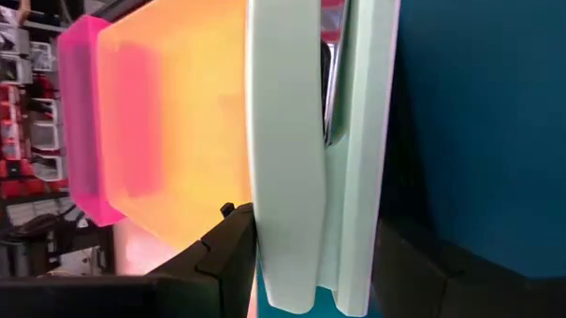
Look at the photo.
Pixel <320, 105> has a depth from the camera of 3.1 inches.
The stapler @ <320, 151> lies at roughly 3.2 inches from the camera.
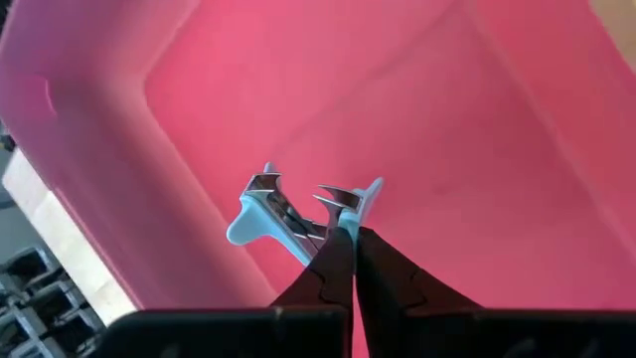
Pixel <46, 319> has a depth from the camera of 47.8 inches.
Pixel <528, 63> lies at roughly 4.4 inches from the camera.
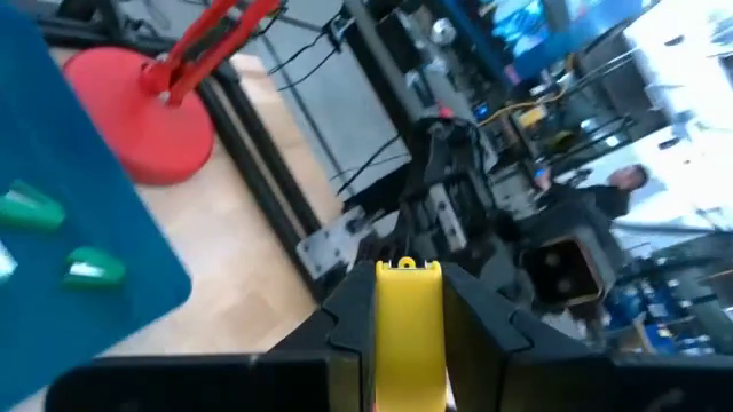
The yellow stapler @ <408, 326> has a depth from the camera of 3.5 inches.
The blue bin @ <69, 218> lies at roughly 11.4 inches from the camera.
